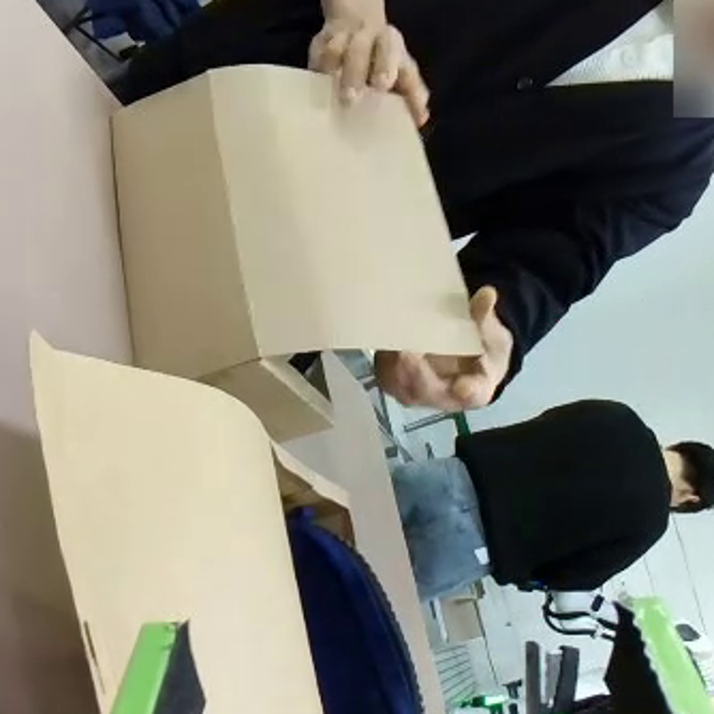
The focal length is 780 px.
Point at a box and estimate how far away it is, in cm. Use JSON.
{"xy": [285, 229], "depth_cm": 51.0}
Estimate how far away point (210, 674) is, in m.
0.292
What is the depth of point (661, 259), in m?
3.789
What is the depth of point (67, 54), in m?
0.484
